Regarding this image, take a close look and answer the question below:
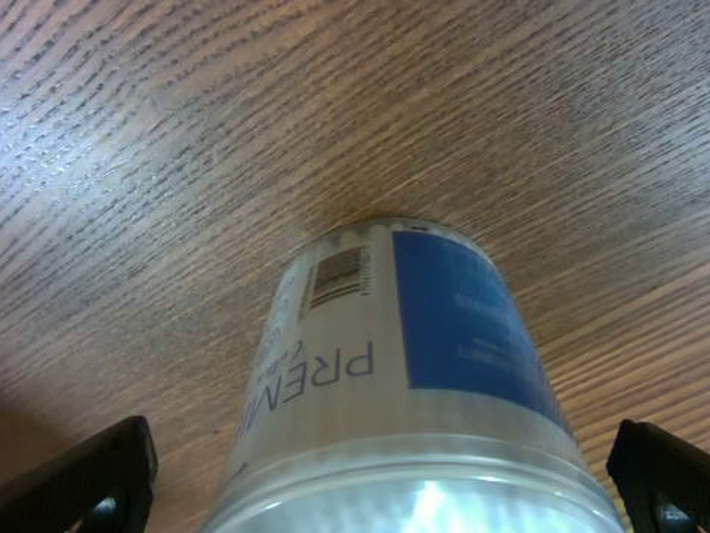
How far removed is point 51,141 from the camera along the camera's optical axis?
0.417 feet

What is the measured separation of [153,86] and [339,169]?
0.048 meters

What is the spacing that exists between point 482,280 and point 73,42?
4.34 inches

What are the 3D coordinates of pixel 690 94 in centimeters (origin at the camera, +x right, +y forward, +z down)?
(8.5, 11.3, -4.4)

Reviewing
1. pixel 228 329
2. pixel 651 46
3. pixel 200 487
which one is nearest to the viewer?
pixel 651 46

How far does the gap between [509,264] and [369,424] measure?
8.4 cm

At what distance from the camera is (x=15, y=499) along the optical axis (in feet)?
0.213

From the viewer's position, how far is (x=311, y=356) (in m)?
0.095

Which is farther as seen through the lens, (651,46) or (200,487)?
(200,487)

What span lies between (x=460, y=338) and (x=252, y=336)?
8.7cm

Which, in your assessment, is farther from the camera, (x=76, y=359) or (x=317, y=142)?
(x=76, y=359)

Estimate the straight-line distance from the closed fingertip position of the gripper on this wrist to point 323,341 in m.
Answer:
0.024

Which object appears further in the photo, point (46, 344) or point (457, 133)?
point (46, 344)

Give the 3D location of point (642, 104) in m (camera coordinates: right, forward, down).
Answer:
(0.073, 0.115, -0.041)

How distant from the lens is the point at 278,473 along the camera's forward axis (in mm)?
74

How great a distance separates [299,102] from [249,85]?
0.012 metres

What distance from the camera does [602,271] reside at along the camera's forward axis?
0.142 m

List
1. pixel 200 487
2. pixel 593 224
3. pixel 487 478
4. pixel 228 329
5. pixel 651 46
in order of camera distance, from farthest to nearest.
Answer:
pixel 200 487, pixel 228 329, pixel 593 224, pixel 651 46, pixel 487 478

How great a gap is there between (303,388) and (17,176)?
10.2cm

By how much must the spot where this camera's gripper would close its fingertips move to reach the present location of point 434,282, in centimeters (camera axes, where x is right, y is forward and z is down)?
(1.0, 1.3, -3.1)

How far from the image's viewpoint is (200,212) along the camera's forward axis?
136mm

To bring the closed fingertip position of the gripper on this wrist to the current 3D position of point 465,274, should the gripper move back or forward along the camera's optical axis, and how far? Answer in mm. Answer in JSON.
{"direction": "forward", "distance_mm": 20}

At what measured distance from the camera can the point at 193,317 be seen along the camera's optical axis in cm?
15.6

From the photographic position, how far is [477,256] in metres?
0.130

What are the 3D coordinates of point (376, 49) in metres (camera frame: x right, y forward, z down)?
(0.005, 0.112, -0.051)

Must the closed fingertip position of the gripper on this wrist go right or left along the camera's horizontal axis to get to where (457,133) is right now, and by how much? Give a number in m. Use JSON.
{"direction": "right", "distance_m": 0.018}

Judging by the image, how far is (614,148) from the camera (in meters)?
0.122
